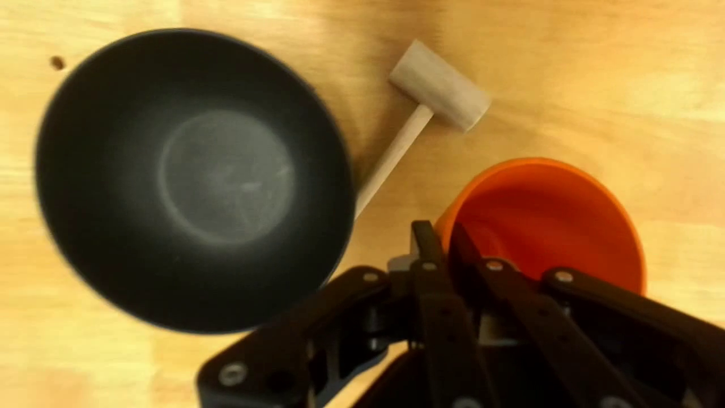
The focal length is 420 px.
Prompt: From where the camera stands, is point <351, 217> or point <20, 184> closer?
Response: Point <351, 217> is closer.

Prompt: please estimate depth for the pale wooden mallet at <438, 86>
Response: The pale wooden mallet at <438, 86> sits about 26.0 centimeters away.

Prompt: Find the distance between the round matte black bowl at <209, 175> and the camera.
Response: Around 28.9 centimeters.

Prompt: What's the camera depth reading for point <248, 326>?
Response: 25.3 centimeters, roughly.

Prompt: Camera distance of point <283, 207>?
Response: The depth is 29.8 centimeters.

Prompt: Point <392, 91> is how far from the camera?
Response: Somewhere near 28.6 centimeters.

